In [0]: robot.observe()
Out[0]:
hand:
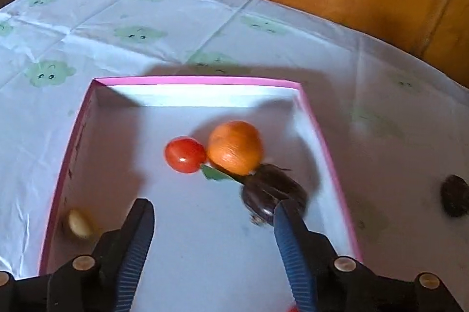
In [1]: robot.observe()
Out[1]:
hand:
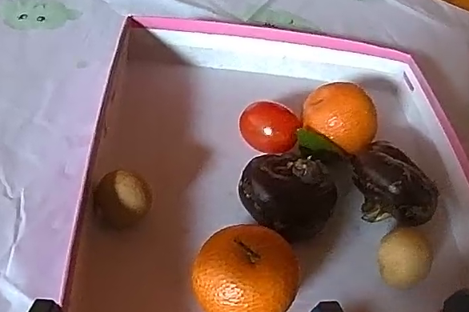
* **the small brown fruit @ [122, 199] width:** 2.6 cm
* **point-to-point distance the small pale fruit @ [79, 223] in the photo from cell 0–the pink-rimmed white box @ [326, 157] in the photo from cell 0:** 17.4 cm
